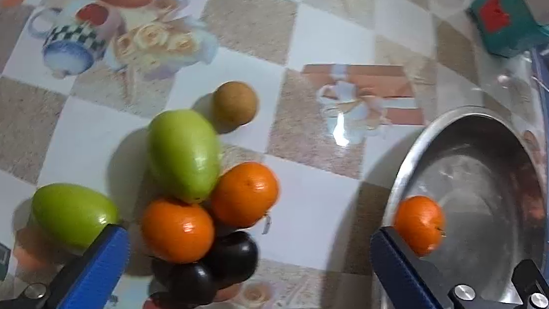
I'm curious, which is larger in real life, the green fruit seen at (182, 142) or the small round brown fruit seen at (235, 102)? green fruit
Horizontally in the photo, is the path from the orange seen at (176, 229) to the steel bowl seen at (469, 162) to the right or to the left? right
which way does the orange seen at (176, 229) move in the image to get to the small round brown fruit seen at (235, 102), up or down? up
